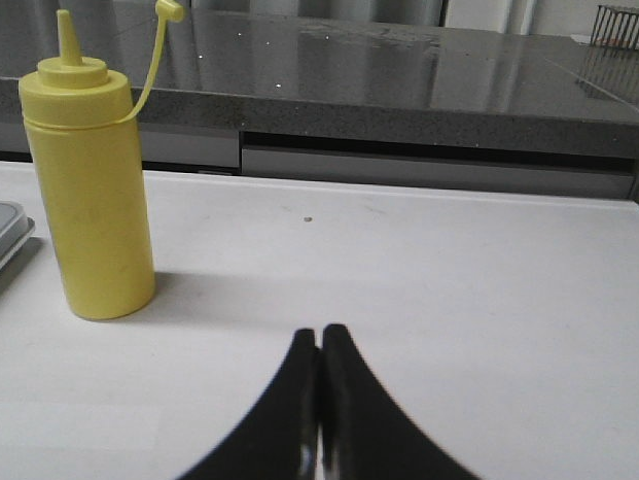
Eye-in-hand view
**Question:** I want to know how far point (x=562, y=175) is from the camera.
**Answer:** About 587 mm

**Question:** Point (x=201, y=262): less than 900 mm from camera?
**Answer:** Yes

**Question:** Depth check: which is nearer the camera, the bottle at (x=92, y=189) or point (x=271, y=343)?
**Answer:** The bottle at (x=92, y=189)

